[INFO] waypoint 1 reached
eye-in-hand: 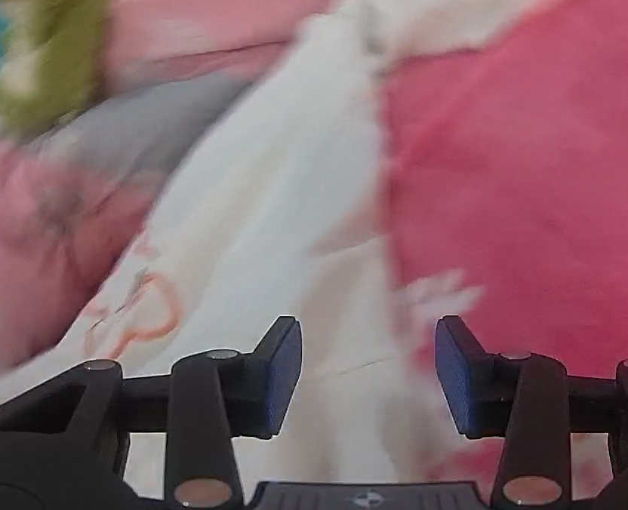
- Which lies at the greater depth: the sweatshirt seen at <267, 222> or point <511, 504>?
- the sweatshirt seen at <267, 222>
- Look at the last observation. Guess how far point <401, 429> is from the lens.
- 18.8 centimetres
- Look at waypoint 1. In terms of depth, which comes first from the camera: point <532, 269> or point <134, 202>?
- point <532, 269>
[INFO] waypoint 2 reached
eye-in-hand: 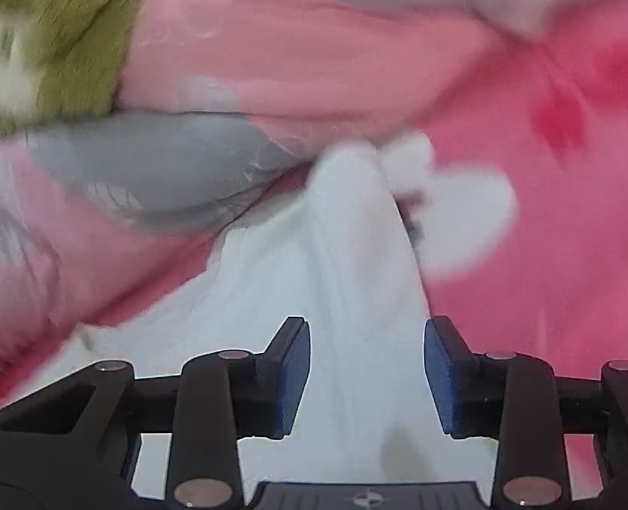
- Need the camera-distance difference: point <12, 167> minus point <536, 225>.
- 18.5 centimetres
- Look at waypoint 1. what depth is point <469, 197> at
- 22.6 centimetres
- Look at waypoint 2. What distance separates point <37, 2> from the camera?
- 33.9 centimetres
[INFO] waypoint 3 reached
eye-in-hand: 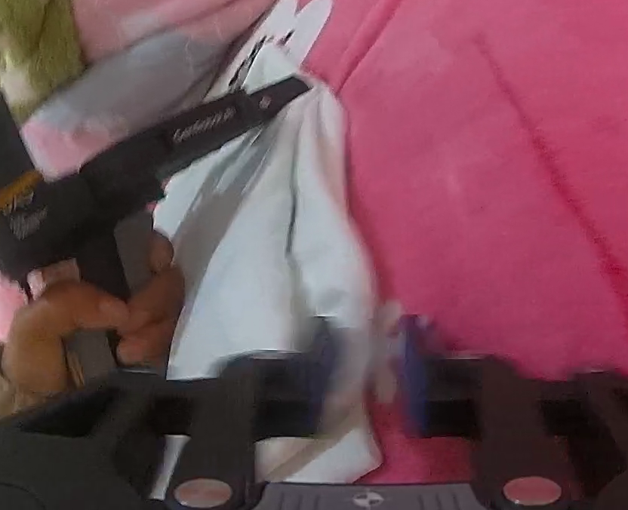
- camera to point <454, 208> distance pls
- 17.4 centimetres
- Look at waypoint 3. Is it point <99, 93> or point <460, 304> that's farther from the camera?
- point <99, 93>
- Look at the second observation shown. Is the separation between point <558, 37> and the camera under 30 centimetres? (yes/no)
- no
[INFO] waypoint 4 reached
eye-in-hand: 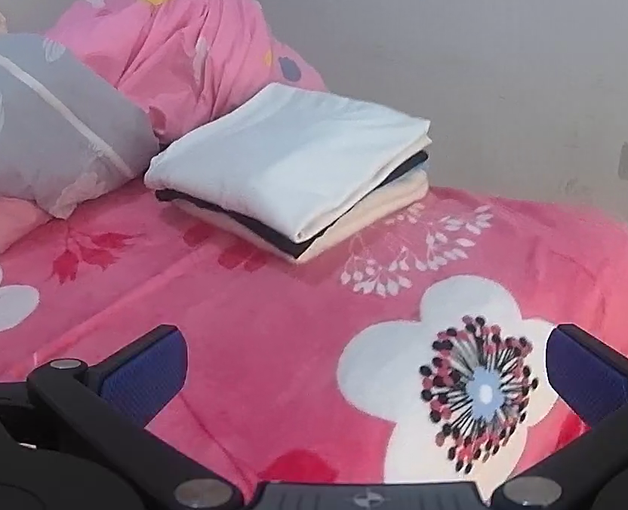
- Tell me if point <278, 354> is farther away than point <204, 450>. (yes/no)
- yes
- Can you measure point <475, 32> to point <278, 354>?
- 116.5 centimetres
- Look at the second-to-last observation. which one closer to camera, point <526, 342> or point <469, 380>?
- point <469, 380>
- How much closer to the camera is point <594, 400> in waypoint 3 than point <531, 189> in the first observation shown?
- 12.5 centimetres
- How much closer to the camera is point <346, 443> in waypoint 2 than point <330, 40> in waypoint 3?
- 14.1 centimetres
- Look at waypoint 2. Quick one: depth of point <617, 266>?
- 21.1 centimetres
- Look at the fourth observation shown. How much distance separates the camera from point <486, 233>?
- 60.1 centimetres
